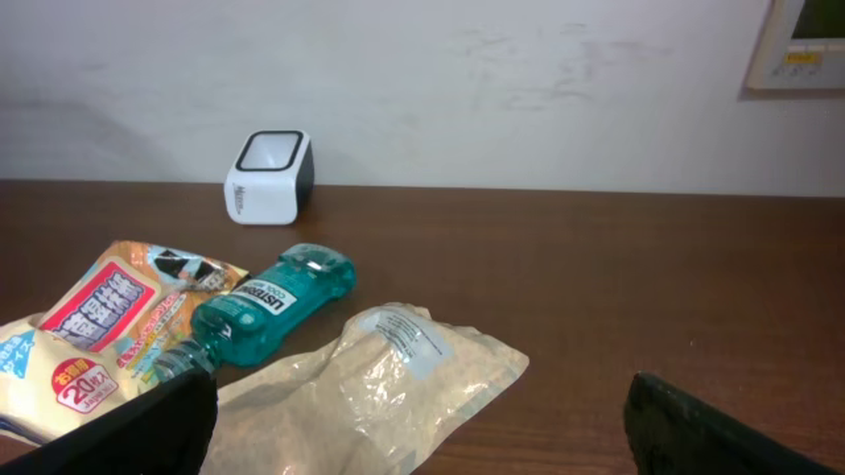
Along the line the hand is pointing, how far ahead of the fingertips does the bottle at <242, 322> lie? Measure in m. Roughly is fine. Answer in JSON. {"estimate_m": 0.19}
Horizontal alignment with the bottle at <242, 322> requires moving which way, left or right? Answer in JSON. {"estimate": "left"}
